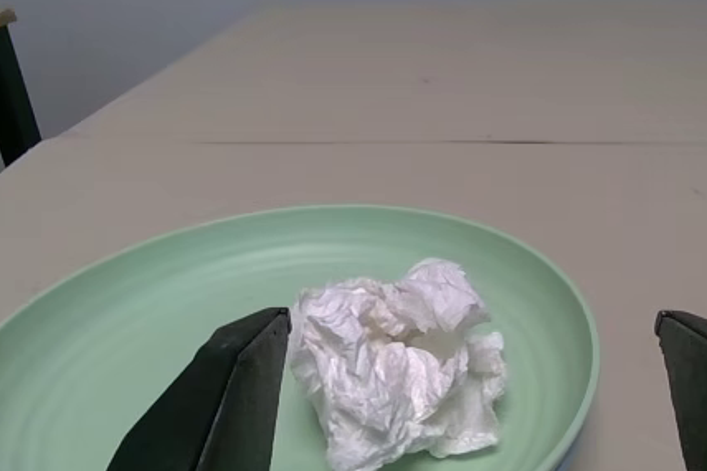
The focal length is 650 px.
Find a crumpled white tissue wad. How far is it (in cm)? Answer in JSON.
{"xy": [393, 384], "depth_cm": 15.4}
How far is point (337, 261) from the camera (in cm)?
27.0
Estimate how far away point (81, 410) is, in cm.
20.2
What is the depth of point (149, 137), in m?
0.47
